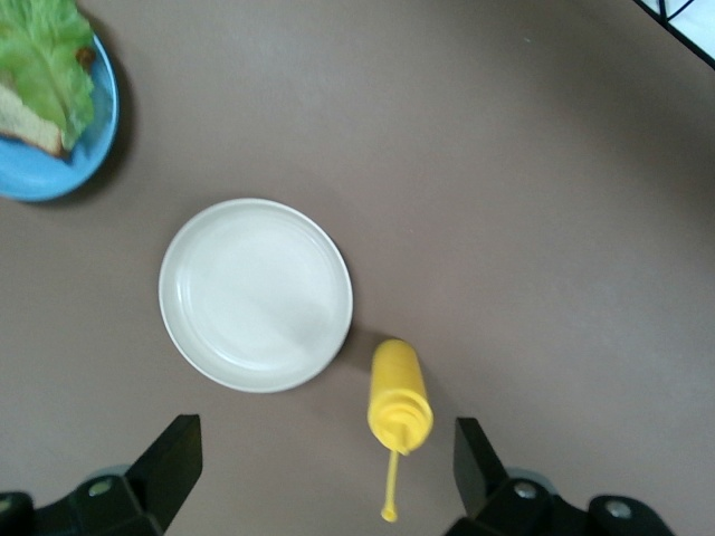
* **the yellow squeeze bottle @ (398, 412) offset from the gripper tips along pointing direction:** 14.3 cm
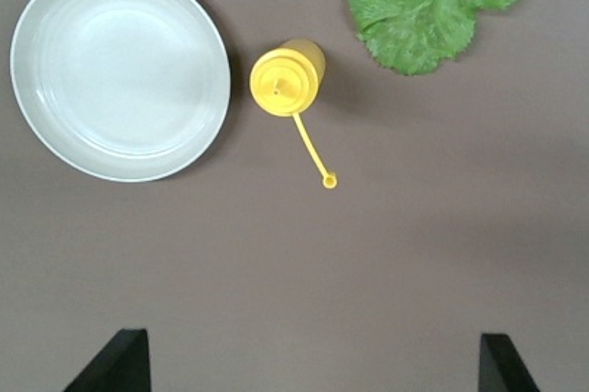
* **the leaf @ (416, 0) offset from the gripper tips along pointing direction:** 36.1 cm
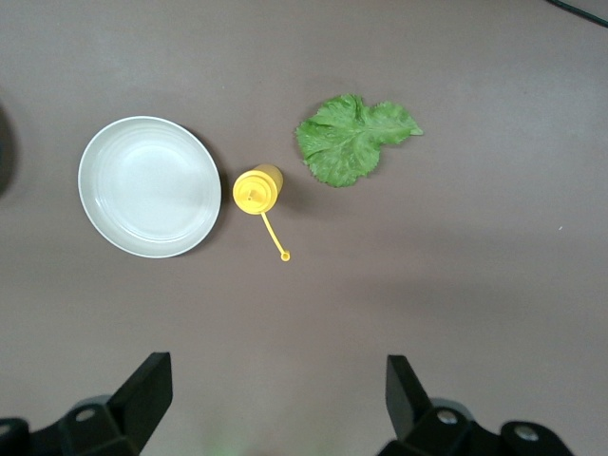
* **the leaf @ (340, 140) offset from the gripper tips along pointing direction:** 36.2 cm
